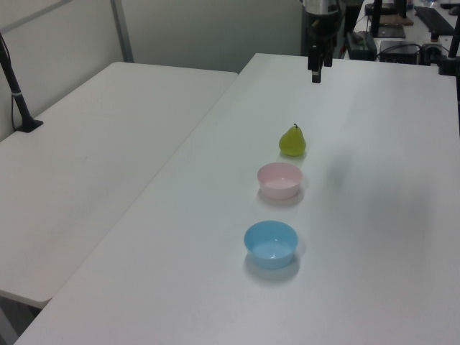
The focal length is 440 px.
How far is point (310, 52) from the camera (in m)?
1.036
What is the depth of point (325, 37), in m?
1.032
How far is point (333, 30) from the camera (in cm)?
102.7
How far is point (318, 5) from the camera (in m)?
0.983
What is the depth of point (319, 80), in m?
1.092
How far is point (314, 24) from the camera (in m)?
1.023
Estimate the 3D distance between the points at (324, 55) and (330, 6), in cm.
11.8
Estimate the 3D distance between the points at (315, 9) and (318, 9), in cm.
0.9
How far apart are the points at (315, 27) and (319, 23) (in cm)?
1.4
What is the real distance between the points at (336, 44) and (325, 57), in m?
0.103
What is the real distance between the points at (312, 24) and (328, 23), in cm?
3.8
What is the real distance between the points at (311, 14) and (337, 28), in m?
0.069
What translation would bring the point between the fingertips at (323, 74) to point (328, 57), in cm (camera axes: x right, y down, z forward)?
1.6, -4.6, 1.2
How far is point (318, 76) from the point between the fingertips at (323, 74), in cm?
5.6
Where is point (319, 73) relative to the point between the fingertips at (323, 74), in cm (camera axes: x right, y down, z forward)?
-2.0, 1.0, -5.3
